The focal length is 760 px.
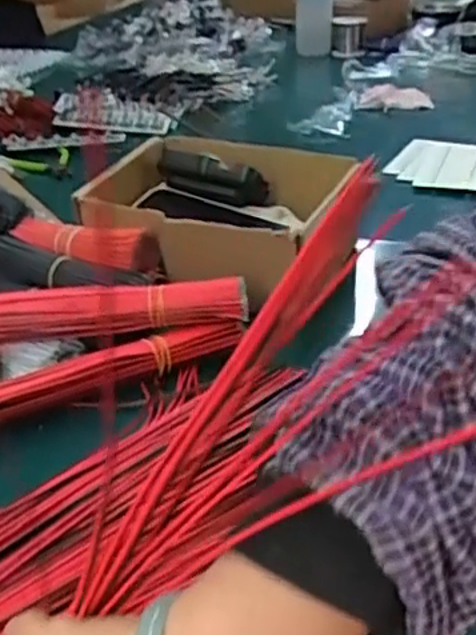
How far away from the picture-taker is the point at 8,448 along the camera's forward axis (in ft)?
1.876

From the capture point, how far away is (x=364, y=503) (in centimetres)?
24.9

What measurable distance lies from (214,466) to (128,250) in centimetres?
39.1

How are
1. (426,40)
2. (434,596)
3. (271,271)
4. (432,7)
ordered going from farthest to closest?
(432,7) → (426,40) → (271,271) → (434,596)

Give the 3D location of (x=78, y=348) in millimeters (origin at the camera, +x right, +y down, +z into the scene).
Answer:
(-125, 25, 592)

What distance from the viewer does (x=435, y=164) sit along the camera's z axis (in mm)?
911

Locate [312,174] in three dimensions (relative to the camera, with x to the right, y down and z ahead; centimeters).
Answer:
(7.0, -13.5, 72.8)

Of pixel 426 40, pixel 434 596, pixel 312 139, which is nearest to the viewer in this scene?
pixel 434 596

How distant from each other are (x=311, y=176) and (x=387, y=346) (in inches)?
18.34

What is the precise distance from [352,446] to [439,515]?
0.121 feet

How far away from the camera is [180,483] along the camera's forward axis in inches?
10.24

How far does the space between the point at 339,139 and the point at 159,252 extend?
0.529 meters

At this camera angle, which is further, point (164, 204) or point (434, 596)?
point (164, 204)

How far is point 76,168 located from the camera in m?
0.993

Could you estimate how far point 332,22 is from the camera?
1549 mm

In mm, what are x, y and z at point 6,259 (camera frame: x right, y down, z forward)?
(-200, -49, 652)

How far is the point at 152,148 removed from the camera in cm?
74.9

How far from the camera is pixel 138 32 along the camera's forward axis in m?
1.611

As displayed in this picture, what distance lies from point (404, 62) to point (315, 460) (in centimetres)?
136.8

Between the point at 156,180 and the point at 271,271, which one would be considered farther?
the point at 156,180

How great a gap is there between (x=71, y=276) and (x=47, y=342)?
77mm

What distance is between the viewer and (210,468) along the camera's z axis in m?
0.263

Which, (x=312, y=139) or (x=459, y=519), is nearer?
(x=459, y=519)
